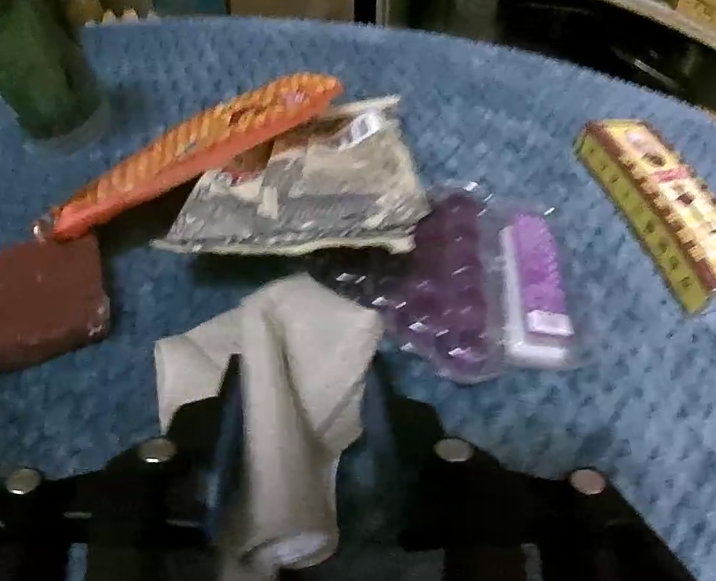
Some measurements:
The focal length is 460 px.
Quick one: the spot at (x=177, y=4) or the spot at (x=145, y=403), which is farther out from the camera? the spot at (x=177, y=4)
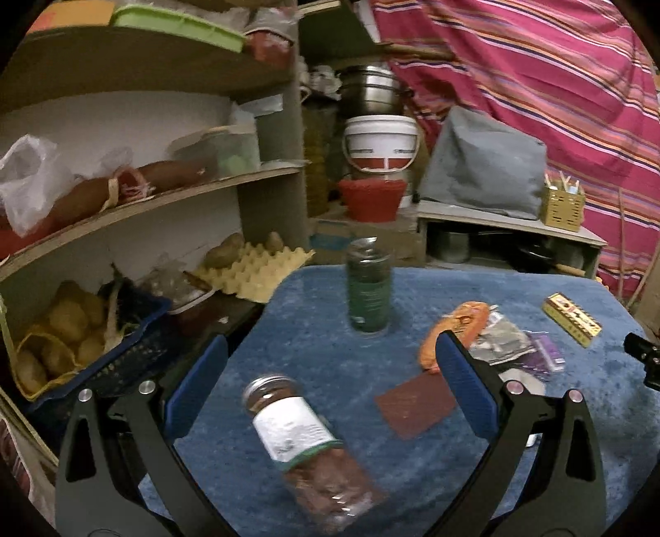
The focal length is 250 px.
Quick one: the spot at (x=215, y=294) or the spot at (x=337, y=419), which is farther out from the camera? the spot at (x=215, y=294)
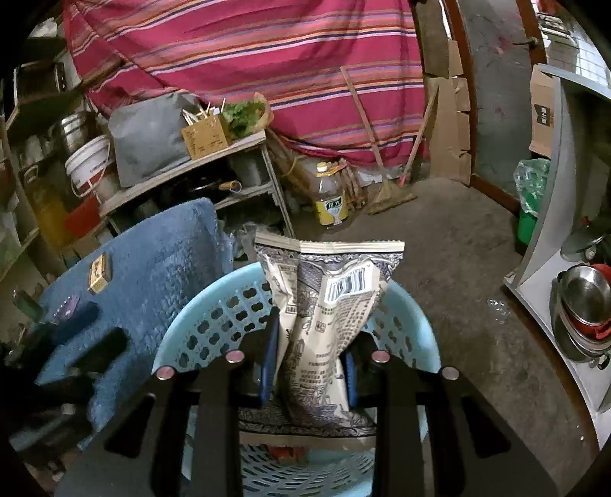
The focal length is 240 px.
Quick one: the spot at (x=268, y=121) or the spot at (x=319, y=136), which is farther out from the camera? the spot at (x=319, y=136)
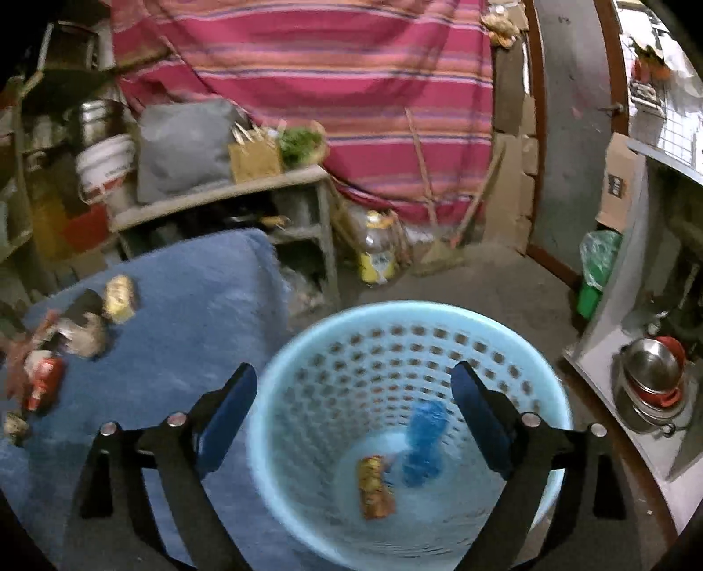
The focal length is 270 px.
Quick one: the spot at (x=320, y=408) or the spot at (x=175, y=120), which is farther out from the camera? the spot at (x=175, y=120)
